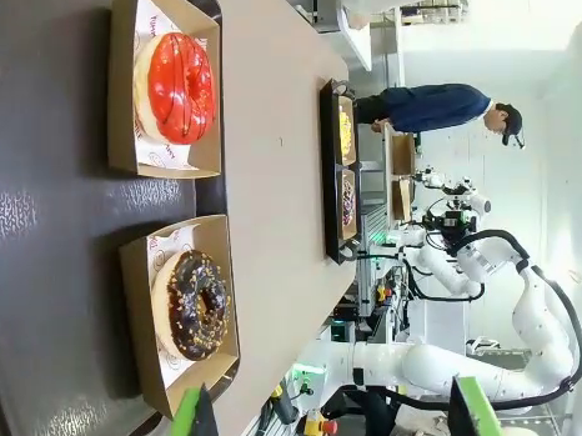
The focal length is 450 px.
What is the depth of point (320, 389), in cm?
114.2
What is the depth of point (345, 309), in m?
2.842
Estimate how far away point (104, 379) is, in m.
0.286
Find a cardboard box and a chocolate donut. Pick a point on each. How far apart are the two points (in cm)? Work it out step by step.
Cardboard box: pixel (194, 23), depth ≈ 35.6 cm
Chocolate donut: pixel (191, 301), depth ≈ 35.2 cm
Offset across the image ≈ 24.4 cm
Depth offset = 35.6 - 35.2 = 0.4 cm
Straight-line distance = √(offset across the image² + depth offset²) = √(24.4² + 0.4²) = 24.4 cm
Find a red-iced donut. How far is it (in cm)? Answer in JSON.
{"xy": [174, 91], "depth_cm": 31.8}
